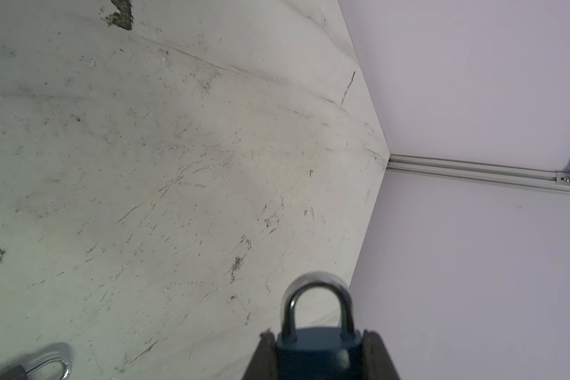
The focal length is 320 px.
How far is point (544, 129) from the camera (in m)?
0.576
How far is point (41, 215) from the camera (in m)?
0.203
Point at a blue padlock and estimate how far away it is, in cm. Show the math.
Position in the image: (318, 354)
Opposite edges: (275, 353), (361, 353)
Apparent size = 361 − 275 = 86 px
Actual size ≈ 2.1 cm
Distance from the camera = focal length × actual size / apparent size = 320 × 2.1 / 86 = 7.8 cm
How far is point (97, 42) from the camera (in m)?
0.220
